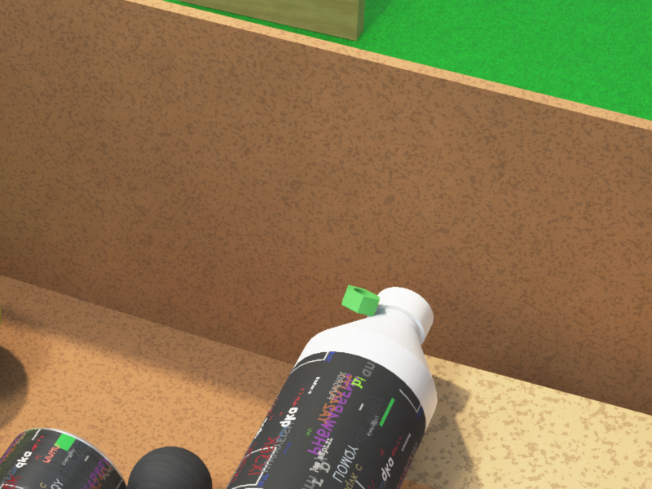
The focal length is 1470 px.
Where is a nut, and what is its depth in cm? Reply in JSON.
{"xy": [360, 301], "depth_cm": 68.9}
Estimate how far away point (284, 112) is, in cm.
72.7
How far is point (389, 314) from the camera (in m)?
0.699
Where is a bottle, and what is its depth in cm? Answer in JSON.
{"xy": [350, 406], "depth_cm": 63.0}
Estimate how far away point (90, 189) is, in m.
0.813
